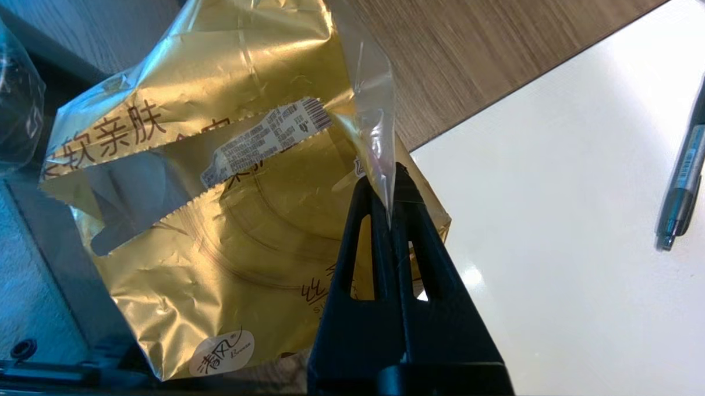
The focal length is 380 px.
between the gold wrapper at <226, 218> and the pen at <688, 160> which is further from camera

The pen

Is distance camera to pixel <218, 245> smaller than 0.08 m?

No

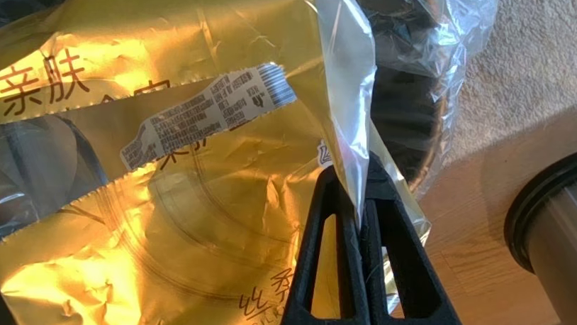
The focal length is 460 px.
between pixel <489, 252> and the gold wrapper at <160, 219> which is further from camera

Pixel <489, 252>

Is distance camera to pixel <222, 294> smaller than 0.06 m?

No

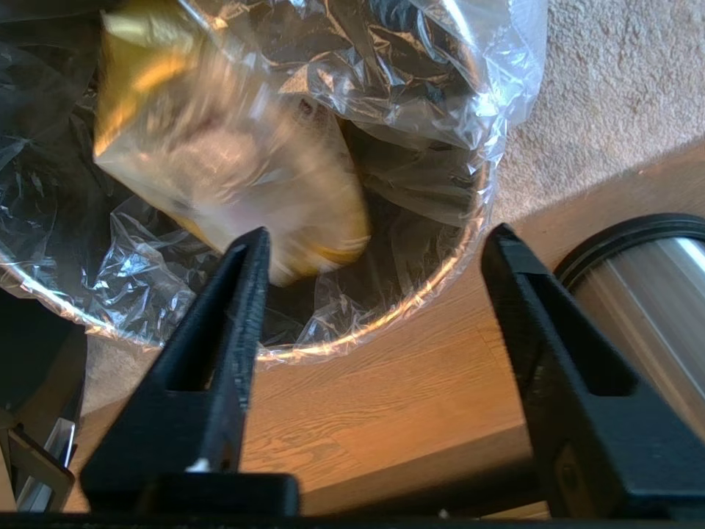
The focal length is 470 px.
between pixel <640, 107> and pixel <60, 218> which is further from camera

Pixel <640, 107>

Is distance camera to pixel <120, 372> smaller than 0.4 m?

No

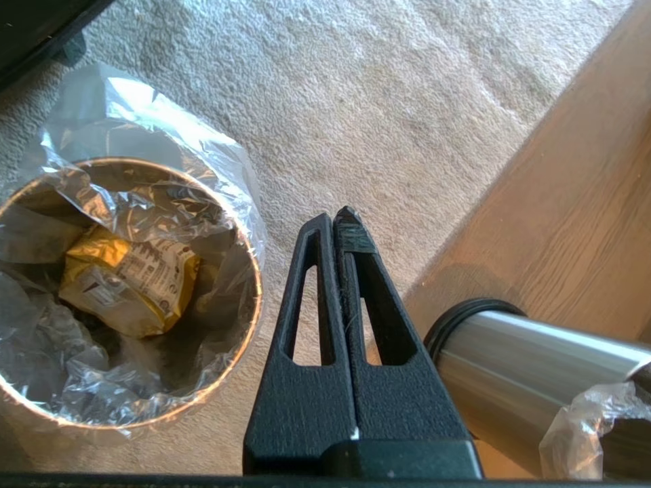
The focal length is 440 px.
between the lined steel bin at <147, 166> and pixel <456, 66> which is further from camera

Pixel <456, 66>

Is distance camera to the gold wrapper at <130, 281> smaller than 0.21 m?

No

